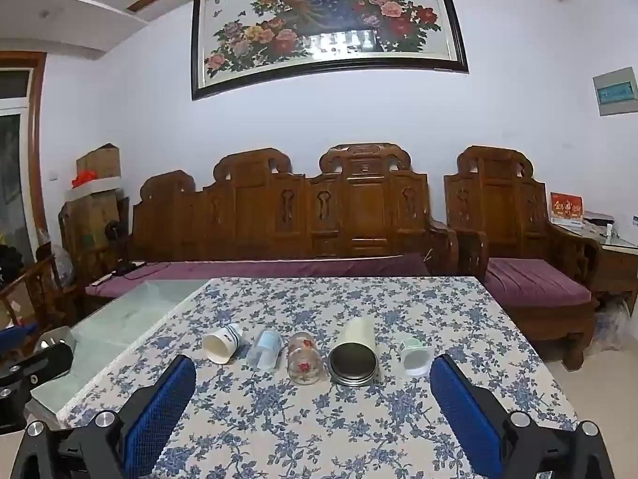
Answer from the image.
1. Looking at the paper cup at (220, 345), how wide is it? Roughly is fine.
6 centimeters
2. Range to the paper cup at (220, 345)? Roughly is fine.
57 centimeters, roughly.
